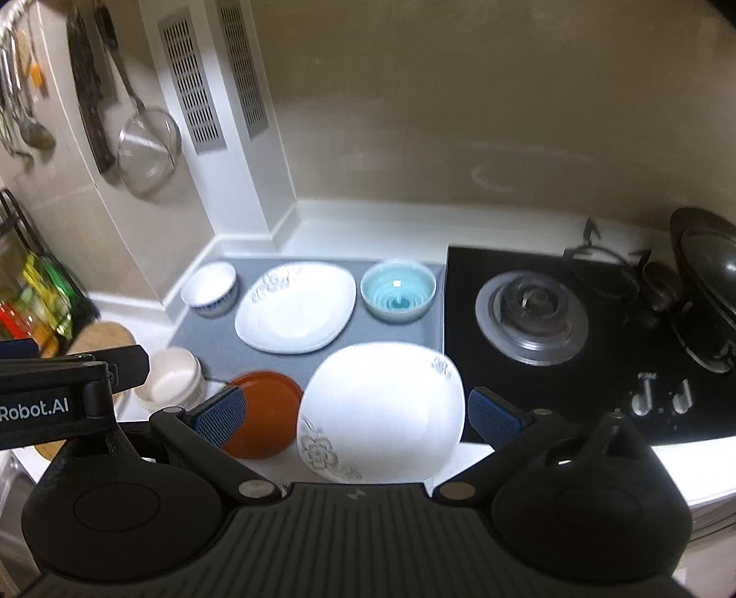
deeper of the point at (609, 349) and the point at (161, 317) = point at (161, 317)
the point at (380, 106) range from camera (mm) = 587
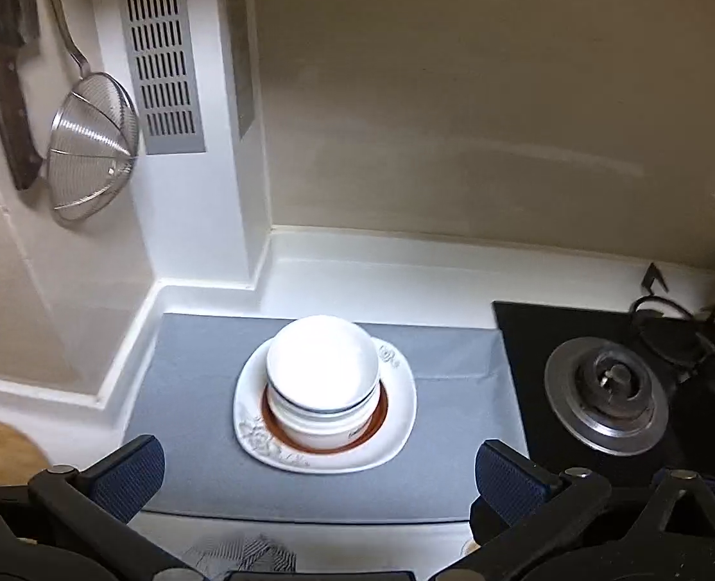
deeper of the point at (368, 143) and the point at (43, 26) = point at (368, 143)
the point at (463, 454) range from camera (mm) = 541
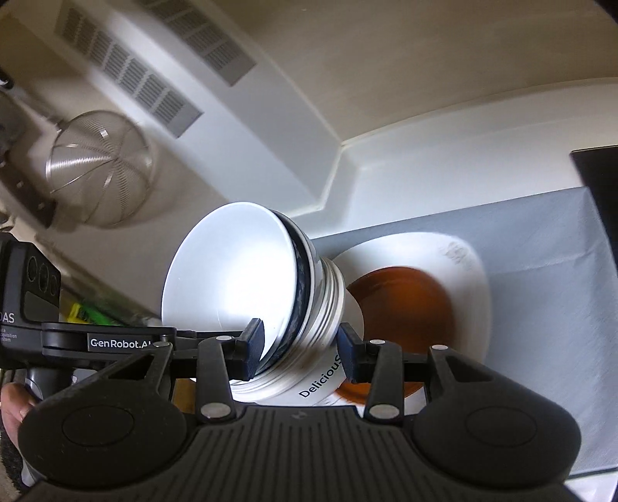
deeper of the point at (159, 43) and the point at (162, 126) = point at (162, 126)
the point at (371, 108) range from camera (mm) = 399
